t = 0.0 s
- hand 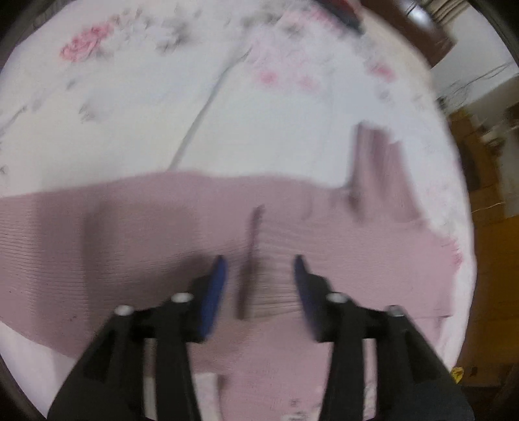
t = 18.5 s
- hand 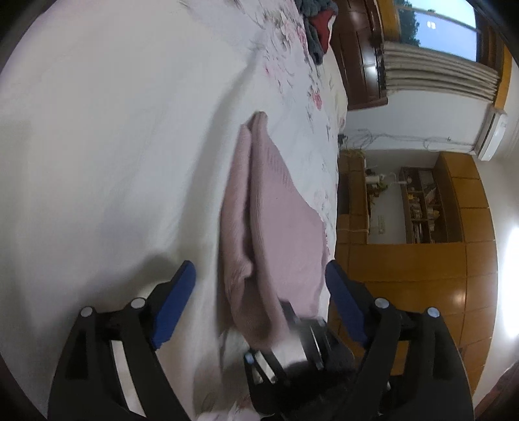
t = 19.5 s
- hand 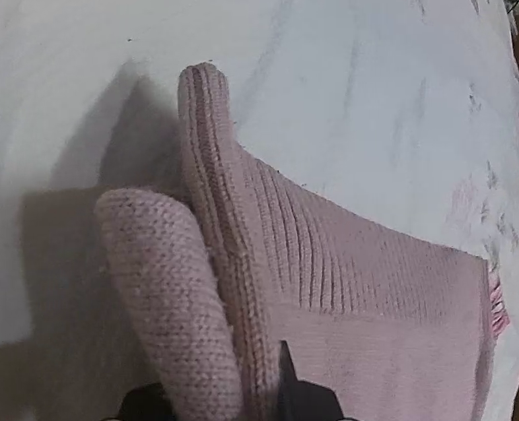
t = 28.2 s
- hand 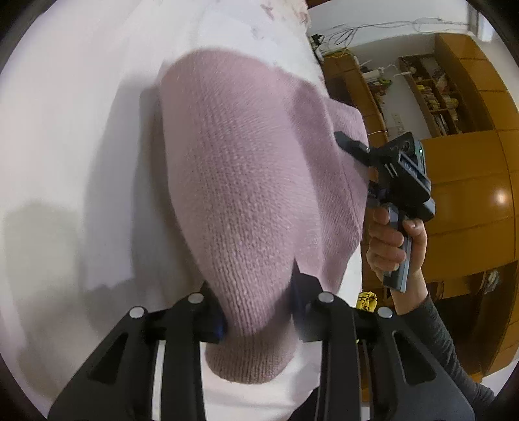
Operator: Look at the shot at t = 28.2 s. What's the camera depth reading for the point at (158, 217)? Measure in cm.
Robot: 12.1 cm
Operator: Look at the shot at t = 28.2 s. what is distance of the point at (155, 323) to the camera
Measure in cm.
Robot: 7.0 cm
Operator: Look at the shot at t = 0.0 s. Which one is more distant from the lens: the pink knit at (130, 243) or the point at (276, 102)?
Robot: the point at (276, 102)
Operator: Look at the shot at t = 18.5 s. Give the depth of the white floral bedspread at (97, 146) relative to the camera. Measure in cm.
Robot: 6.2 cm
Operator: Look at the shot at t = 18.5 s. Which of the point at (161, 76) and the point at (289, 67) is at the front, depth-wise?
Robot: the point at (161, 76)
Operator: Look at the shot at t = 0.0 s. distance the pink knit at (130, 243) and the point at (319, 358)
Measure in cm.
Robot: 18.7 cm
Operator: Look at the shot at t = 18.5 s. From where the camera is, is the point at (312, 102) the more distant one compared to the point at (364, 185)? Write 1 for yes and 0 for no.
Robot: 0
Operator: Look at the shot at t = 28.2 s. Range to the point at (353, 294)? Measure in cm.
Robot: 46.1 cm
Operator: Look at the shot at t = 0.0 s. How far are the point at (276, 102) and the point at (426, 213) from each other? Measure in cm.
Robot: 33.0 cm
